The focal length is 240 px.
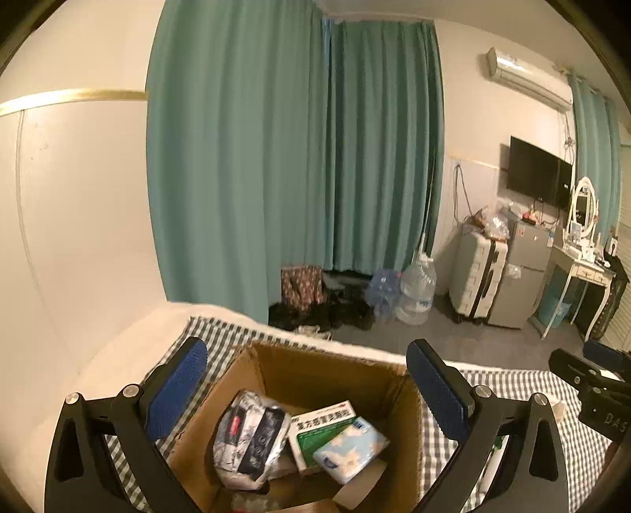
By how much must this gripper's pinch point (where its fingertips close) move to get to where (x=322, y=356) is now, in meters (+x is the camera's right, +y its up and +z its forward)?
(0.021, -0.068, 0.154)

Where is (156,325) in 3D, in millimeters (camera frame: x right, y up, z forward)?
(-355, -128, 490)

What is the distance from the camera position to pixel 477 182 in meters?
1.426

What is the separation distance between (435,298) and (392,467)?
6.052 ft

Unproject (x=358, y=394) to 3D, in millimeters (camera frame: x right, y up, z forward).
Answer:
(71, -166, 294)

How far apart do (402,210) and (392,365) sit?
1.751 meters

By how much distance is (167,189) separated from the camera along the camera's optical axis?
628mm

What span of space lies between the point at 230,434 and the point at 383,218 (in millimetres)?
1893

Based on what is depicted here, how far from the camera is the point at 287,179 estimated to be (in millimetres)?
1334

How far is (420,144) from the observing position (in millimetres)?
1538

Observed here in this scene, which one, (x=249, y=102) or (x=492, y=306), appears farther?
(x=492, y=306)

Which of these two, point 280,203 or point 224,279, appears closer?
point 224,279

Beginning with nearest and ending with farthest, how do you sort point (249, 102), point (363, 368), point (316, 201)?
point (363, 368), point (249, 102), point (316, 201)

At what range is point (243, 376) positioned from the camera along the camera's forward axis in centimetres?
28.6

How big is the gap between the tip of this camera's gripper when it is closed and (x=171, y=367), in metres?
0.074

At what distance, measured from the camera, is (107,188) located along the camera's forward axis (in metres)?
0.355

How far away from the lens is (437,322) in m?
1.503

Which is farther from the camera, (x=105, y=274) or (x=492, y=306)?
(x=492, y=306)

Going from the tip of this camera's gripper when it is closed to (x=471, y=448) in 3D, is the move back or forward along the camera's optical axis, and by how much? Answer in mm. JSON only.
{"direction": "back", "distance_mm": 91}

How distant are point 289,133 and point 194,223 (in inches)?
33.08

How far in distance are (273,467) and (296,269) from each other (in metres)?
1.451

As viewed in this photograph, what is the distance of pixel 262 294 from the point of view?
3.904 feet

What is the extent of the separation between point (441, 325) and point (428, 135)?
141.4 centimetres

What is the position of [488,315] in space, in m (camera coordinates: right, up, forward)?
(1.359, -0.322, 1.414)

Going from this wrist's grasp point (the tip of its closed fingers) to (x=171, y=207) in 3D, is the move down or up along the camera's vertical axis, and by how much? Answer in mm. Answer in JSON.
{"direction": "up", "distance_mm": 236}

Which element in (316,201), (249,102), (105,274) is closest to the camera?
(105,274)

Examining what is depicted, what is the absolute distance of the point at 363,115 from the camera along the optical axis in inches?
62.74
